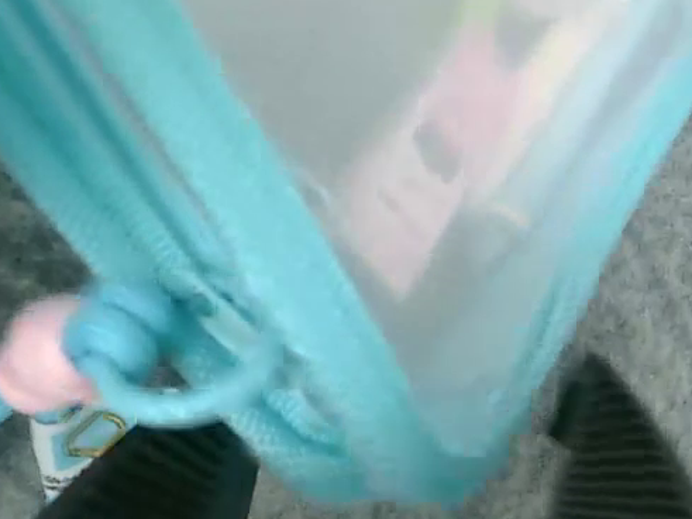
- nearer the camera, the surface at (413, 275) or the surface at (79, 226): the surface at (79, 226)
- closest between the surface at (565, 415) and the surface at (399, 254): the surface at (565, 415)
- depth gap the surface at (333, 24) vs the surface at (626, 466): 6 cm
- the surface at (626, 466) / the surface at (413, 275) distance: 8 cm
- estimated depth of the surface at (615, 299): 20 cm
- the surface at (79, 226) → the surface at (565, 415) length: 8 cm
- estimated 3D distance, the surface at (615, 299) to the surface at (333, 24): 12 cm
